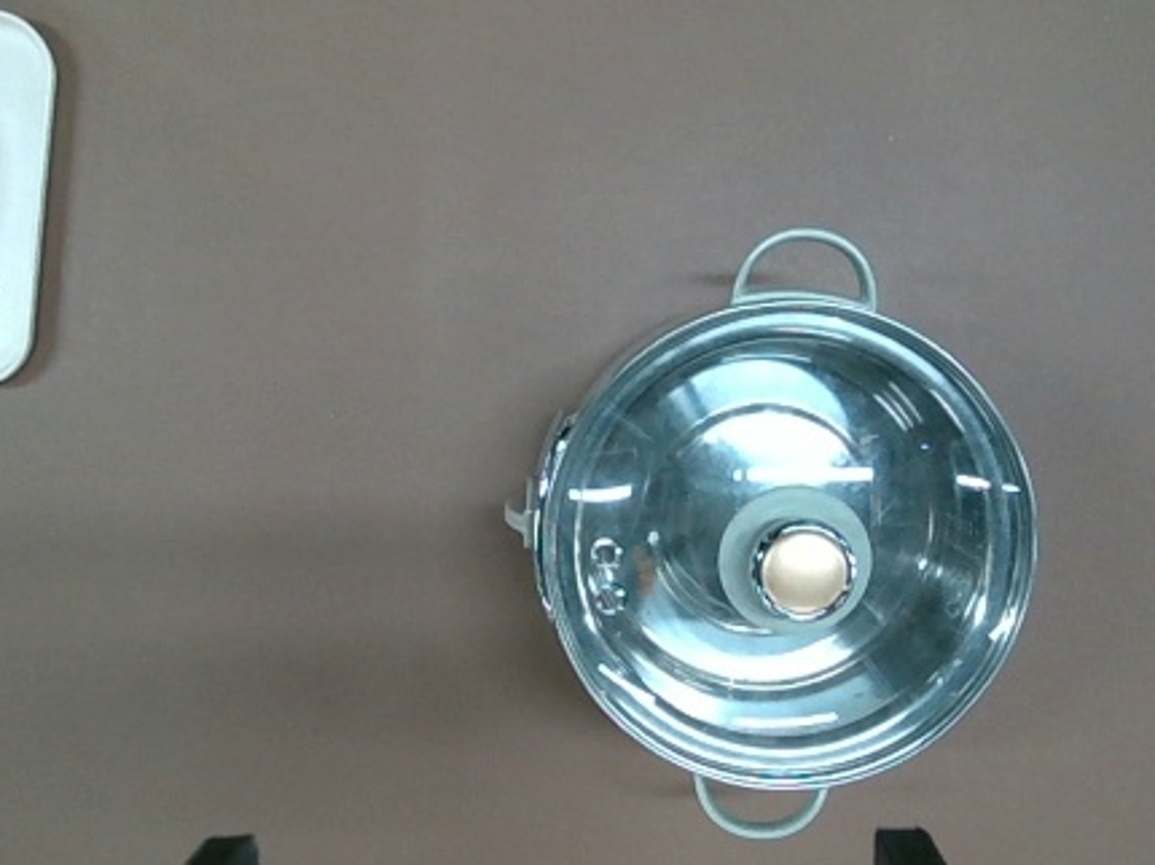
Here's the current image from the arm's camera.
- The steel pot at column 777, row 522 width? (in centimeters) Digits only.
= 24.4
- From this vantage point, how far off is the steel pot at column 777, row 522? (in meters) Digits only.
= 0.467
